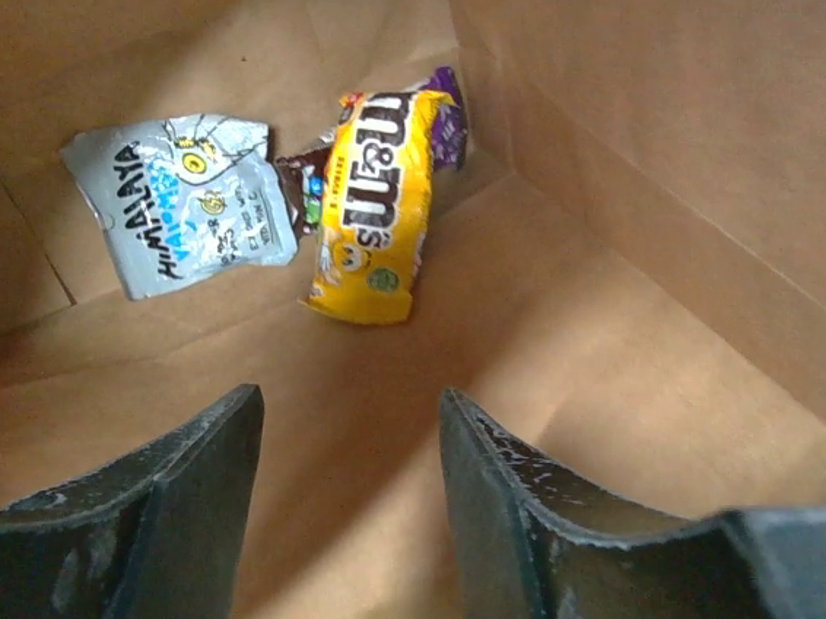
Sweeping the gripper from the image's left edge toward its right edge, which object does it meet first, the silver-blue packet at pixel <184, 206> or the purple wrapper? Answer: the silver-blue packet
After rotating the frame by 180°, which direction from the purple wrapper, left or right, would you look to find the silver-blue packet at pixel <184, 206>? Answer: right
